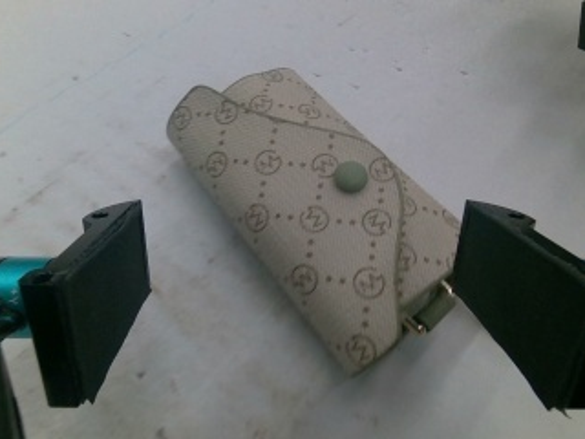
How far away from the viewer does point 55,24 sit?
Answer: ~19 centimeters
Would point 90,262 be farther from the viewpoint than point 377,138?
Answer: No
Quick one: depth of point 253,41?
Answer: ~20 centimeters
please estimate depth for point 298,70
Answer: ~19 centimeters
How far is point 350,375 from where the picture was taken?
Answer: ~11 centimeters
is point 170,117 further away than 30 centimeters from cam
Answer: No
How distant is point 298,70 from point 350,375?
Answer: ~14 centimeters
